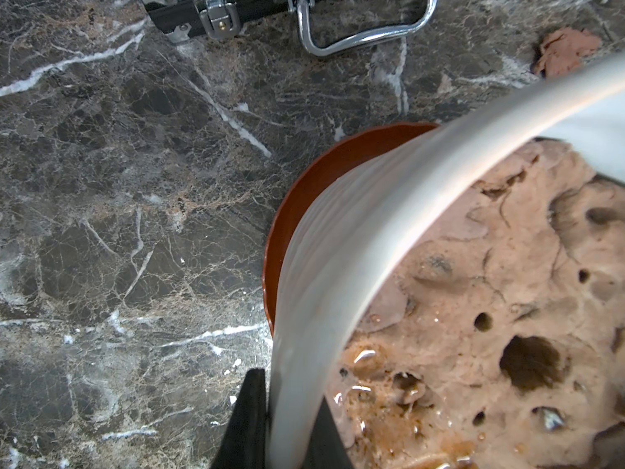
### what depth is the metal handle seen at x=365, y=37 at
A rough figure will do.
21 cm

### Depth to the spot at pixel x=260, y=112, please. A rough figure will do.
21 cm

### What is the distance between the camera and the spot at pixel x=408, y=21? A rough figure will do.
22 cm

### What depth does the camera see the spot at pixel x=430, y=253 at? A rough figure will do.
11 cm

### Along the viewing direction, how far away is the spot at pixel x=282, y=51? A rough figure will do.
21 cm

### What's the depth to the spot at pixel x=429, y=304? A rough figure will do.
11 cm

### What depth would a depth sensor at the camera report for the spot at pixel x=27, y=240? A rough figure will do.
20 cm

